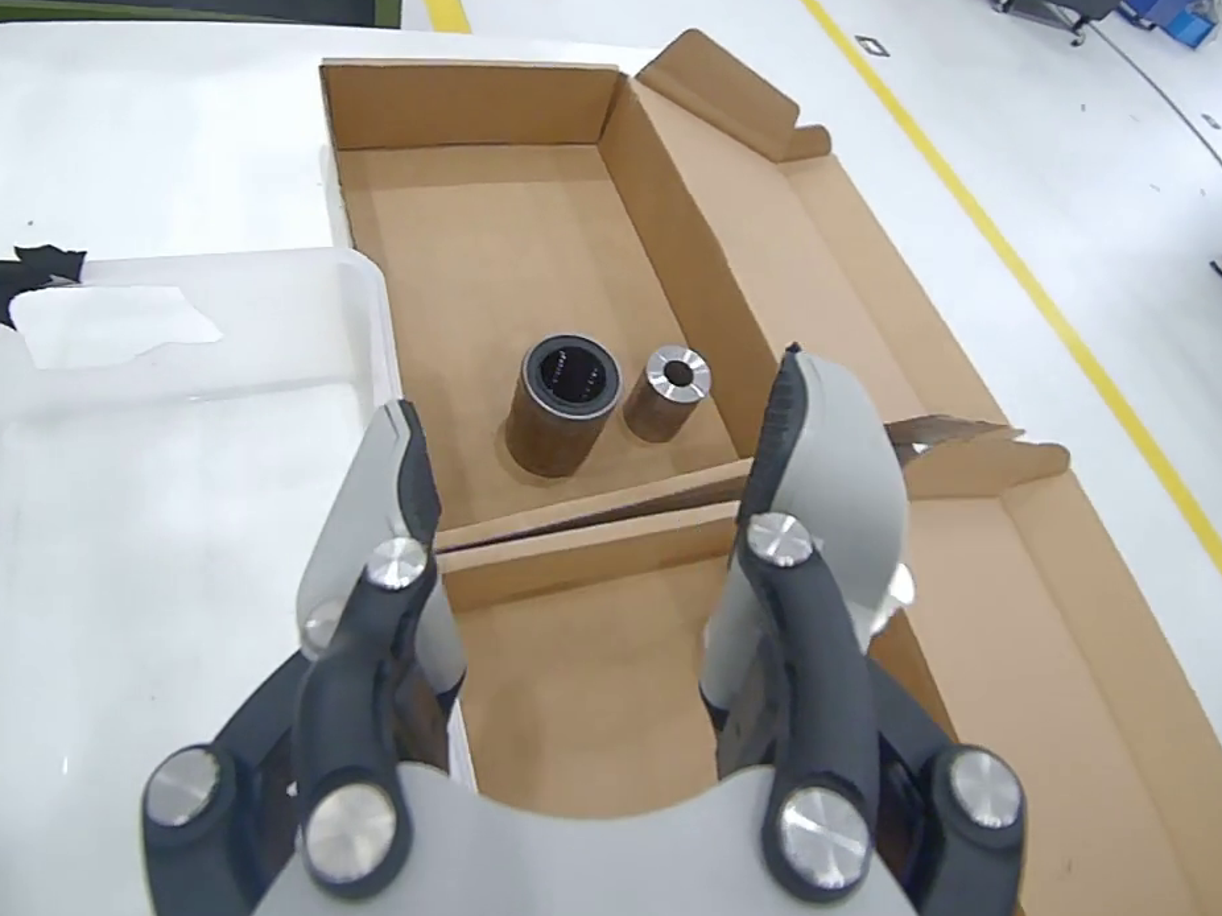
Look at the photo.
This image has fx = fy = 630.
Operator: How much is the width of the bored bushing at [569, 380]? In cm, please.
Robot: 4.6 centimetres
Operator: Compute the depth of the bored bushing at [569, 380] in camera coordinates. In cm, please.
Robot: 33.8 centimetres
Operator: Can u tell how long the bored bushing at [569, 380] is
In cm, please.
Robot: 8.0 centimetres
